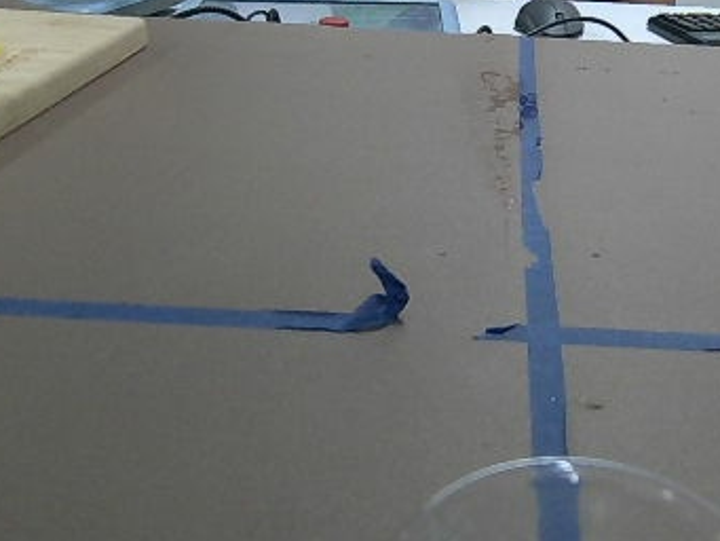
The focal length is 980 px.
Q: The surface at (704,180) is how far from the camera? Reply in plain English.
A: Maybe 41.4 cm.
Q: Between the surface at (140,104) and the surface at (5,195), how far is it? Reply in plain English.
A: 12.1 cm or so.
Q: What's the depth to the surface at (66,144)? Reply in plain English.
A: Looks like 44.8 cm.
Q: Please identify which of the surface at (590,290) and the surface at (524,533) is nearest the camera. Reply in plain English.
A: The nearer one is the surface at (524,533).
